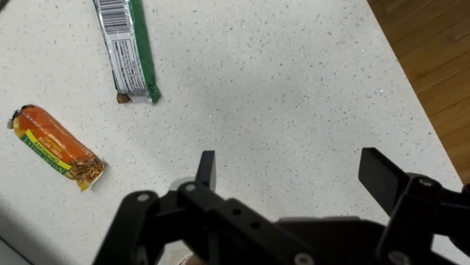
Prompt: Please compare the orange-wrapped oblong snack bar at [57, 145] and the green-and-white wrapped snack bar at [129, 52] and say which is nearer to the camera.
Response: The green-and-white wrapped snack bar

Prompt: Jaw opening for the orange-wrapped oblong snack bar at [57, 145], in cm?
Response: 4.7 cm

